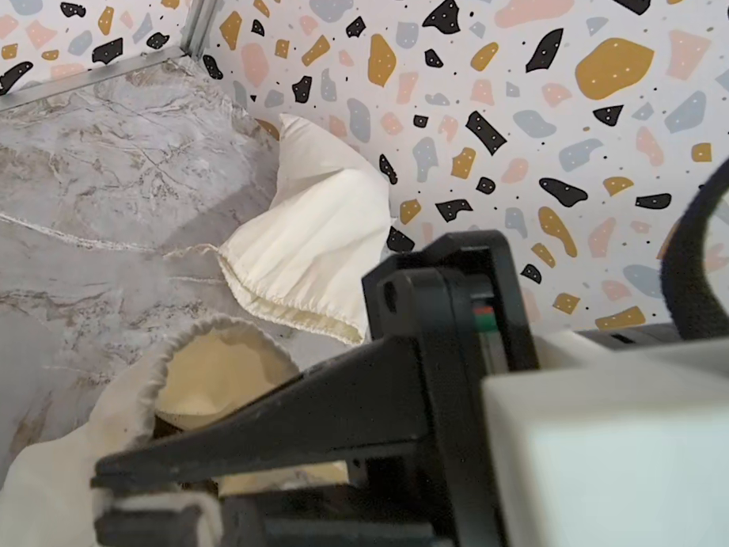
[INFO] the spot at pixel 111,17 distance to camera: 63 centimetres
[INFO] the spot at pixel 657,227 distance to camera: 68 centimetres
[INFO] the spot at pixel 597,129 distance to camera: 66 centimetres
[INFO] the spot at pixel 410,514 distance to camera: 12 centimetres
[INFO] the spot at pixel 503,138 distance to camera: 71 centimetres
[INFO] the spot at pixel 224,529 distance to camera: 9 centimetres
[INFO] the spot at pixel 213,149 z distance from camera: 68 centimetres
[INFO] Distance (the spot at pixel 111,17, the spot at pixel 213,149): 22 centimetres
